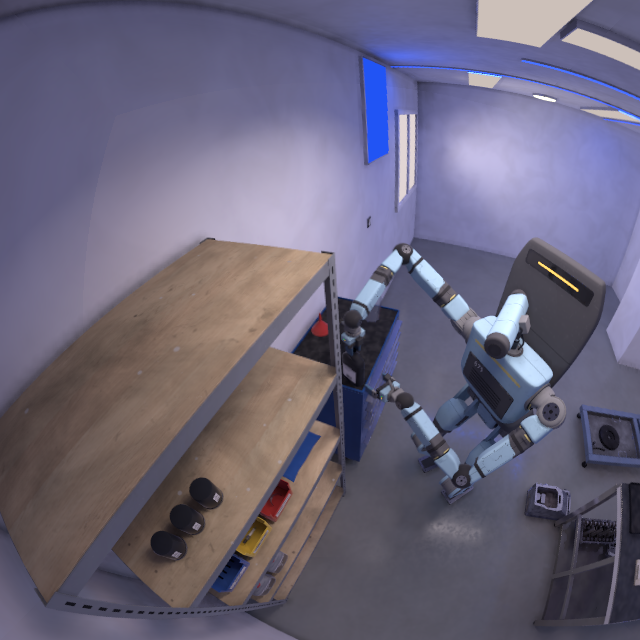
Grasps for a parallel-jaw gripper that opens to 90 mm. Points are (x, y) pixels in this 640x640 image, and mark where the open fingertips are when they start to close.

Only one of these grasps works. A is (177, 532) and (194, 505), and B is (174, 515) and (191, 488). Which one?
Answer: A

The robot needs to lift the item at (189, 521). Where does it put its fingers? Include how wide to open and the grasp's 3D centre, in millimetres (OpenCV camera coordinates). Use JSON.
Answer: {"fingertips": [[179, 533], [194, 505]], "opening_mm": 88, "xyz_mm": [-329, 493, 583]}

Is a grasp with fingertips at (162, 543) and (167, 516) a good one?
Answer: No

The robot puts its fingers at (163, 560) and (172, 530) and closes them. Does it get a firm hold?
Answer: Yes

